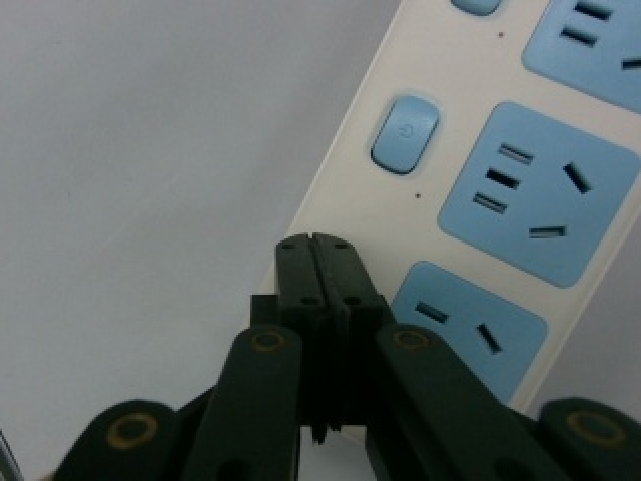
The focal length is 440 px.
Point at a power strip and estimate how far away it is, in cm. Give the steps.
Location: (521, 113)
Endpoints: (371, 67), (634, 220)
Apparent size = √((634 − 371)² + (220 − 67)²) = 304 px
Actual size ≈ 7.0 cm
Distance = focal length × actual size / apparent size = 440 × 7.0 / 304 = 10.1 cm
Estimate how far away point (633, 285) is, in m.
0.123
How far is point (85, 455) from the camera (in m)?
0.052
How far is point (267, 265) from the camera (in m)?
0.144
